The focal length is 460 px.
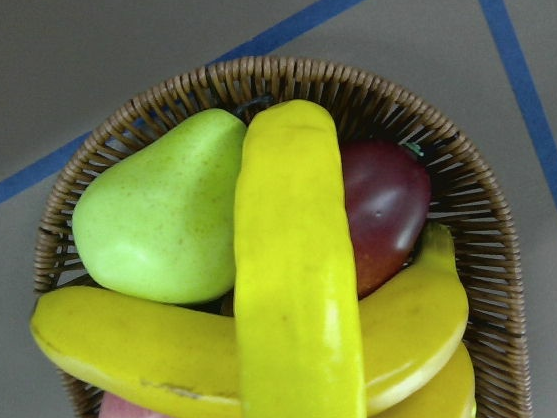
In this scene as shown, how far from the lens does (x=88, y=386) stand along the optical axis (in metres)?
0.235

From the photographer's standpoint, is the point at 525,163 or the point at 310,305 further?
the point at 525,163

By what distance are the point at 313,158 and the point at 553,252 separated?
18.1cm

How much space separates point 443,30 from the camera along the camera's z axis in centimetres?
22.2

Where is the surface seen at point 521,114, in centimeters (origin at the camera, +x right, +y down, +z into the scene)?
(12.1, -4.7, 23.3)

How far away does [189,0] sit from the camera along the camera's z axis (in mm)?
220

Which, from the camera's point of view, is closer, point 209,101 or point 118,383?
point 118,383

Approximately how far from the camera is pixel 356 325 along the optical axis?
13.5cm

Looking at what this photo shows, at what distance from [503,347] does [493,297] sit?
2.6 cm

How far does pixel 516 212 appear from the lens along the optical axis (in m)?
0.248

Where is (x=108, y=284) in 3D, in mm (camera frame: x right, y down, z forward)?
(-69, 31, 186)

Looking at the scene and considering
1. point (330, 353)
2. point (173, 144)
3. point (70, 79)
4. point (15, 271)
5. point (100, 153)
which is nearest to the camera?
point (330, 353)

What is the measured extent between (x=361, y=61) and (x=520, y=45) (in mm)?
76

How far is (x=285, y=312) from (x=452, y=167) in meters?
0.120

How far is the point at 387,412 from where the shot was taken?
0.178m

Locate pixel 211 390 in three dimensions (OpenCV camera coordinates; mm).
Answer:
(-24, 64, 162)

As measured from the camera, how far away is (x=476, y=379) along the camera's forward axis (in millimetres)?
248

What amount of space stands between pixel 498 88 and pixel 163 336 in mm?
194

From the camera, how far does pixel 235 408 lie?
0.161 meters

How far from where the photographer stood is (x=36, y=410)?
11.48 inches

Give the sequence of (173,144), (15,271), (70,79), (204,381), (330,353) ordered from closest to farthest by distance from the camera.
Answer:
(330,353), (204,381), (173,144), (70,79), (15,271)

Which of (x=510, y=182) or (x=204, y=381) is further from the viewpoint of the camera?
(x=510, y=182)

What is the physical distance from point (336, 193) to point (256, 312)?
4.3 centimetres
